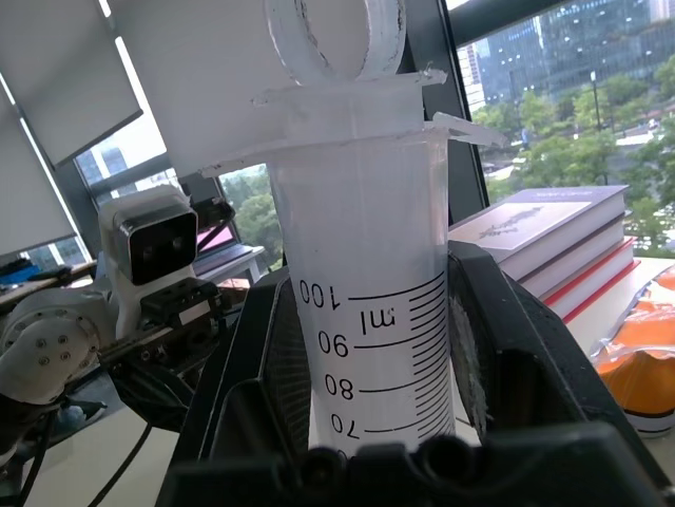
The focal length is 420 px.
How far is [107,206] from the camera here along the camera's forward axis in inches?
8.46

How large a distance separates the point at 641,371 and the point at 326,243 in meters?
0.34

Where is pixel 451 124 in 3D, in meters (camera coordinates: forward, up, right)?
(0.073, 0.022, 0.021)

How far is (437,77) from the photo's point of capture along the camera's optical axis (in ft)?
0.24

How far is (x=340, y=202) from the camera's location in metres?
0.07

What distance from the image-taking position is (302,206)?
75 millimetres

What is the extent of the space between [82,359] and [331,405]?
236mm

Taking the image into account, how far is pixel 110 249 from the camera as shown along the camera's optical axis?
0.22 m

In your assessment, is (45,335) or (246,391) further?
(45,335)

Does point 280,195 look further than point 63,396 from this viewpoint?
No

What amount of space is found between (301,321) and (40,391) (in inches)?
10.09

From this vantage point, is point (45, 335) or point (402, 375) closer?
point (402, 375)

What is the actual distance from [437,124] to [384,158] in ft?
0.04

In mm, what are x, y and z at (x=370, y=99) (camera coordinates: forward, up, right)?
(68, 25, 6)

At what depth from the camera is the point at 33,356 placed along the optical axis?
24.9cm

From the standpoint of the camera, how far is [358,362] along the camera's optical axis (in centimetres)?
8.0

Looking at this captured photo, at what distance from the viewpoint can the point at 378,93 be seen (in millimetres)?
68

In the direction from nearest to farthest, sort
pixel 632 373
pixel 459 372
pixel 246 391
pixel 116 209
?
pixel 246 391 < pixel 459 372 < pixel 116 209 < pixel 632 373

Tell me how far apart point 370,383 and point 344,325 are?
0.01 meters

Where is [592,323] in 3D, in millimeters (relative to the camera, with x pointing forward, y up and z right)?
(486, -83, 304)

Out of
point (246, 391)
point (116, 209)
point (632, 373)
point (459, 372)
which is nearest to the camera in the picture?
point (246, 391)

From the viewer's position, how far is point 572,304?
0.49 metres
